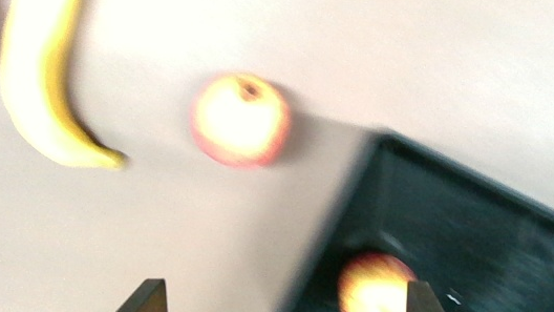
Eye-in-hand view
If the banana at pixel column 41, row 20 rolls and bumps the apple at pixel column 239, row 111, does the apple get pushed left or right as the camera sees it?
Right.
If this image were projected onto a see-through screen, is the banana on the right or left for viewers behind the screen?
Right.
